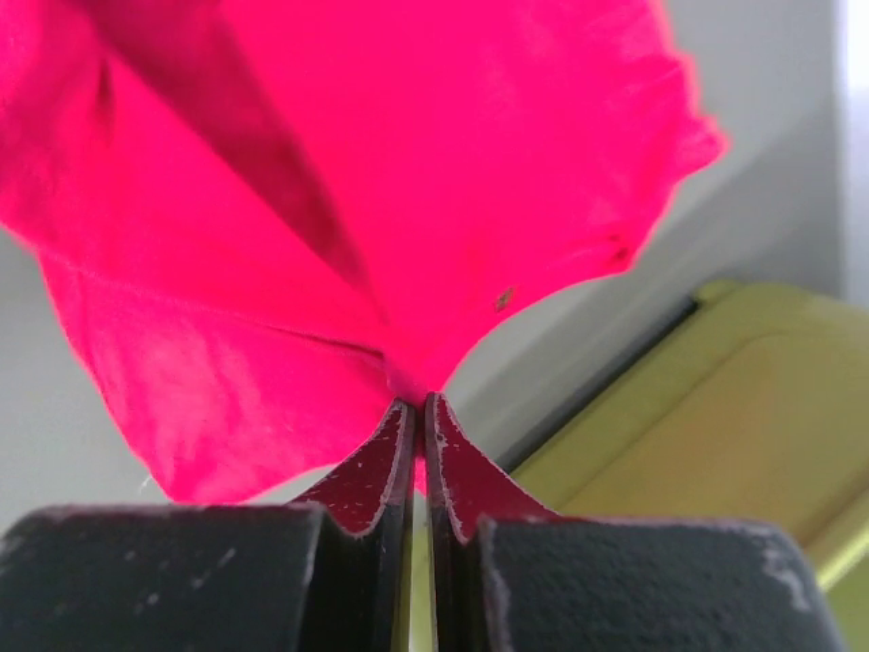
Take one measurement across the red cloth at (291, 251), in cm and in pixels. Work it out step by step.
Real span ≈ 27.6 cm
Edge pixels: (31, 251), (637, 251)
Span in the image = 637 − 31 = 606 px
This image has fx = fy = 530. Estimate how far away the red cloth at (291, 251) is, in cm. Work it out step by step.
Depth = focal length × real span / span in the image = 530 × 27.6 / 606 = 24.1 cm
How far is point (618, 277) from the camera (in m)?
0.324
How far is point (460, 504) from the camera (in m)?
0.074
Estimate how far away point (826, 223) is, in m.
0.396
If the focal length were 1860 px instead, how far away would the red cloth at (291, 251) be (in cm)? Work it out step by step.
Depth = focal length × real span / span in the image = 1860 × 27.6 / 606 = 84.7 cm
